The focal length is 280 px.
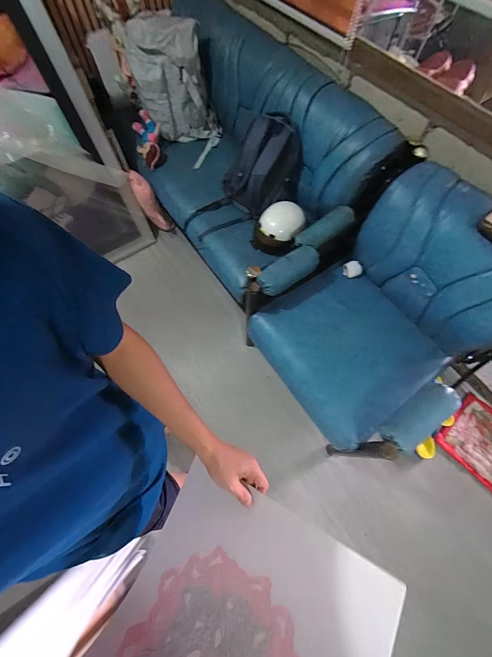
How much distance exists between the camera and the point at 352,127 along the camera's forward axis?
1030 mm

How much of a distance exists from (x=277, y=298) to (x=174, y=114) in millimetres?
1167

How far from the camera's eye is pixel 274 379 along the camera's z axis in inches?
56.84

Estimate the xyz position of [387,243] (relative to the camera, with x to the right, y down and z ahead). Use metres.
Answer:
(0.533, -0.321, 1.049)

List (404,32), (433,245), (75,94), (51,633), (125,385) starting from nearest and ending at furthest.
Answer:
(125,385), (51,633), (433,245), (75,94), (404,32)

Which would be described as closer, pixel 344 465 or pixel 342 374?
pixel 342 374

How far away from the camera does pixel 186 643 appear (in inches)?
16.93

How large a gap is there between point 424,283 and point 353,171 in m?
0.513

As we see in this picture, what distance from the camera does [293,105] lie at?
111.1 centimetres

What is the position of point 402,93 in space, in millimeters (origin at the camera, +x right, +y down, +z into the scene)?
(583, -875, 1023)

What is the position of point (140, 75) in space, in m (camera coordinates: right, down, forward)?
(-0.546, -1.304, 1.408)

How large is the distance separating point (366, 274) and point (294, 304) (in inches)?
13.37

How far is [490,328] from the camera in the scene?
2.776ft

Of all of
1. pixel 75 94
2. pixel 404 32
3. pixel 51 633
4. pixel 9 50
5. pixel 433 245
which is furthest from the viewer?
pixel 404 32

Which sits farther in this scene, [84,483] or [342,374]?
[342,374]

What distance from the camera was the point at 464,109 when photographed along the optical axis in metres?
0.926

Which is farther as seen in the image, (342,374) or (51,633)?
(342,374)

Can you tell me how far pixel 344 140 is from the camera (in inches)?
41.59

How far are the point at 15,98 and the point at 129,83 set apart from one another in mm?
679

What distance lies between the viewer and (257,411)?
139.3cm

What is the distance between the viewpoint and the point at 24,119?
1144 millimetres

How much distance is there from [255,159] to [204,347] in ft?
3.152

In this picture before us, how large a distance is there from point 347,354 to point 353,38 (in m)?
1.242
